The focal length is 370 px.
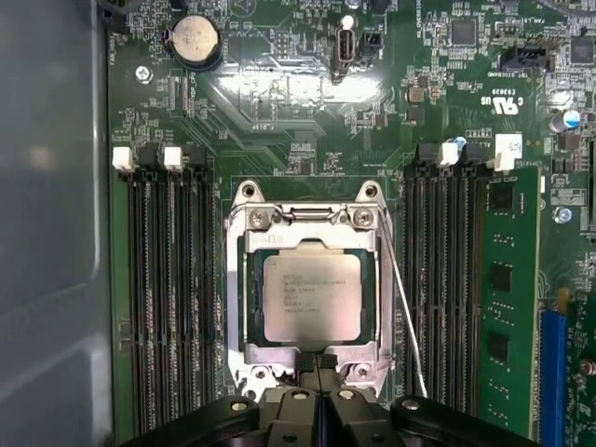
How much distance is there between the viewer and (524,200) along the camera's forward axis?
14.4 centimetres

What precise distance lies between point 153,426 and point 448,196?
171 millimetres

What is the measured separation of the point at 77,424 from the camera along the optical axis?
0.149 m

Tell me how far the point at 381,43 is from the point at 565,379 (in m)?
0.171

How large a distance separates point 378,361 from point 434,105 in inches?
4.79

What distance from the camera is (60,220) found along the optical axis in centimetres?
13.3

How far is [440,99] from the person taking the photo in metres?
0.171

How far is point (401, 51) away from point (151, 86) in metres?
0.115

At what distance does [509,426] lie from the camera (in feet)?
0.499

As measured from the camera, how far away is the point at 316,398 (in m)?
0.113

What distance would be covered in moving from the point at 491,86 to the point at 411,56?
0.133 feet

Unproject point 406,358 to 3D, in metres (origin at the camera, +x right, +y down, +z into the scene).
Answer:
(0.052, 0.061, 0.172)

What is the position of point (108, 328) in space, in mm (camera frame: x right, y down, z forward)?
(-85, 46, 166)

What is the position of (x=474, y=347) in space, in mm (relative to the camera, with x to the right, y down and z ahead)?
(83, 56, 170)

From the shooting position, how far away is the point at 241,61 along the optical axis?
0.546 feet

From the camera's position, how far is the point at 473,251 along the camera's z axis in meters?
0.169

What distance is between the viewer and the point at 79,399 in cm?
15.0

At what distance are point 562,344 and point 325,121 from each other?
5.83 inches
